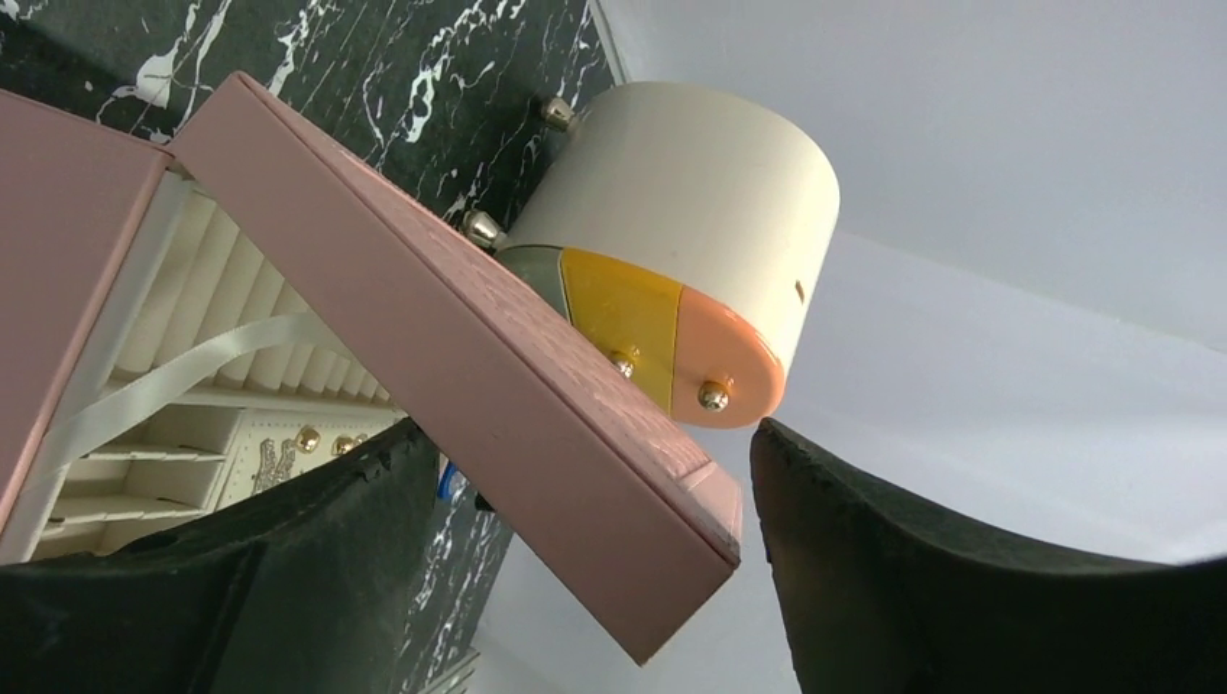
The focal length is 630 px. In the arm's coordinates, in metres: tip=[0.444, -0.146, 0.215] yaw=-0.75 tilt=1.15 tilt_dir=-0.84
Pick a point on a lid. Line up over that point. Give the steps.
Lid: at (611, 492)
Going straight down, the gripper lands at: (187, 262)
Offset right in the image: about -0.020 m (as if seen from straight overhead; perspective puts the point's pixel right of the landing spot)
Offset up in the image: about 0.018 m (as if seen from straight overhead; perspective puts the point's pixel below the landing spot)
Image right, in the arm's axes = (cos(yaw), sin(yaw)) = (cos(-0.75), sin(-0.75)) = (0.732, -0.682)
Image up, in the arm's axes = (-sin(yaw), cos(yaw)) = (0.682, 0.732)
Move = offset right * image right + offset up * image up = -0.020 * (0.732, -0.682) + 0.018 * (0.682, 0.732) = (-0.002, 0.027) m
New position = tip + move = (0.444, -0.146) + (-0.002, 0.027) = (0.442, -0.119) m
Distance to move = sqrt((-0.002)^2 + 0.027^2) = 0.027 m
Lined up to begin with (within 0.02 m)? 0.027 >= 0.02, so no
